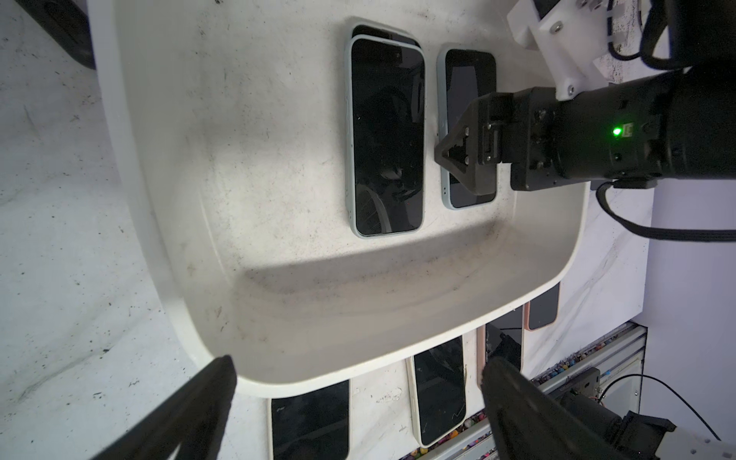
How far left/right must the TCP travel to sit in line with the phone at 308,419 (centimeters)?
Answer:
5.0 cm to the left
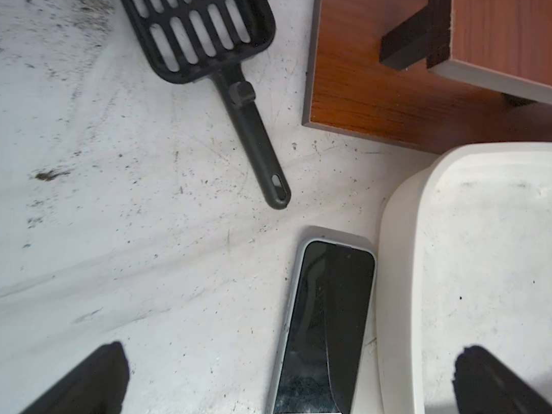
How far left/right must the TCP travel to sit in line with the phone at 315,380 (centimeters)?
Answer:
1.6 cm to the right
